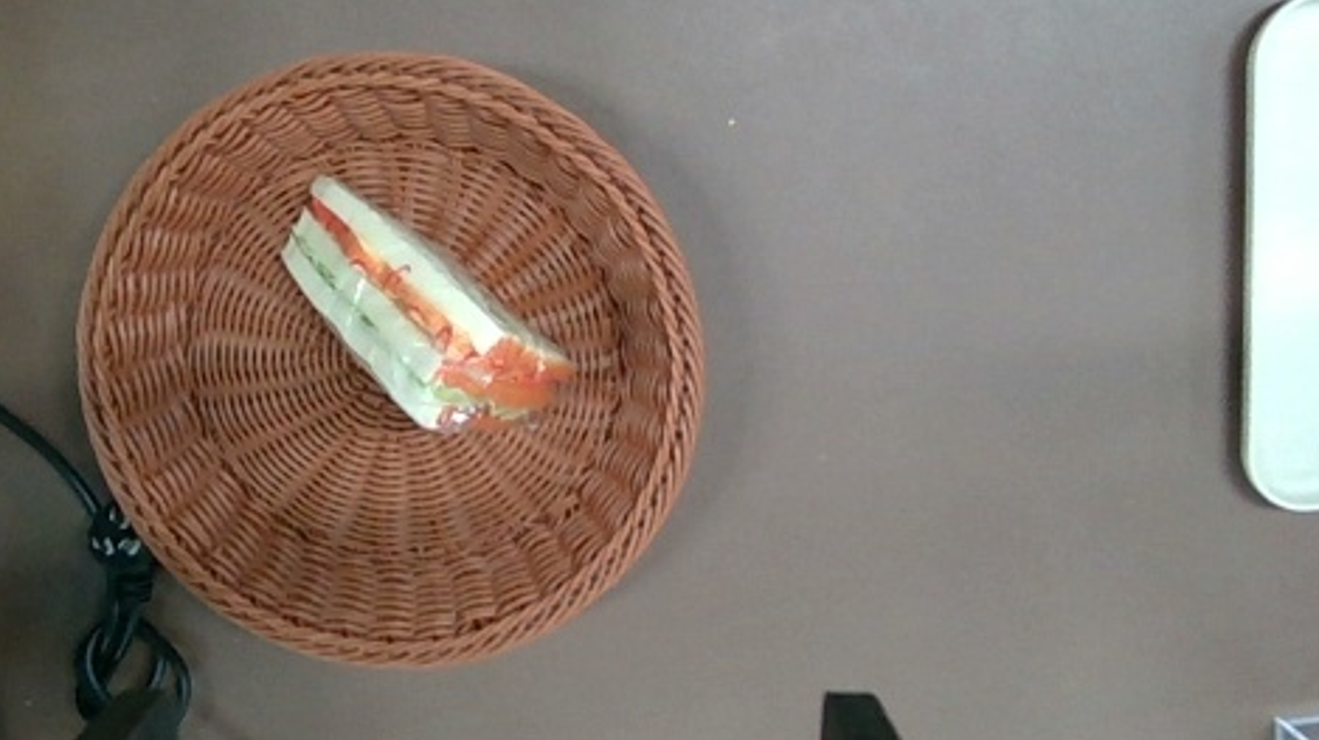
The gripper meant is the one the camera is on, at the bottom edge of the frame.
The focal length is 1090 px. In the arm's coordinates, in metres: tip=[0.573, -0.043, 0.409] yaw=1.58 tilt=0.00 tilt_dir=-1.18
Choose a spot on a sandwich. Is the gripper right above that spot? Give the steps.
Sandwich: pixel (423, 308)
Where the gripper would land: (560, 360)
Error right in the picture ~ -0.056 m
Error up in the picture ~ 0.026 m
Picture right, in the arm's axes = (cos(yaw), sin(yaw)) = (cos(1.58), sin(1.58)) = (-0.009, 1.000)
Picture up, in the arm's axes = (-sin(yaw), cos(yaw)) = (-1.000, -0.009)
Move = error right * picture right + error up * picture up = -0.056 * (-0.009, 1.000) + 0.026 * (-1.000, -0.009) = (-0.025, -0.056) m
Target = tip + move = (0.573, -0.043) + (-0.025, -0.056) = (0.548, -0.099) m
Distance to move = sqrt((-0.025)**2 + (-0.056)**2) = 0.061 m
Lined up (within 0.02 m)? 0.061 >= 0.02, so no
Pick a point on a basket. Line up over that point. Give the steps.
Basket: pixel (217, 460)
Where the gripper would land: (560, 360)
Error right in the picture ~ -0.179 m
Error up in the picture ~ -0.063 m
Picture right, in the arm's axes = (cos(yaw), sin(yaw)) = (cos(1.58), sin(1.58)) = (-0.009, 1.000)
Picture up, in the arm's axes = (-sin(yaw), cos(yaw)) = (-1.000, -0.009)
Move = error right * picture right + error up * picture up = -0.179 * (-0.009, 1.000) + (-0.063) * (-1.000, -0.009) = (0.065, -0.178) m
Target = tip + move = (0.573, -0.043) + (0.065, -0.178) = (0.638, -0.221) m
Distance to move = sqrt(0.065**2 + (-0.178)**2) = 0.189 m
Lined up before the move (within 0.02 m)? 0.189 >= 0.02, so no
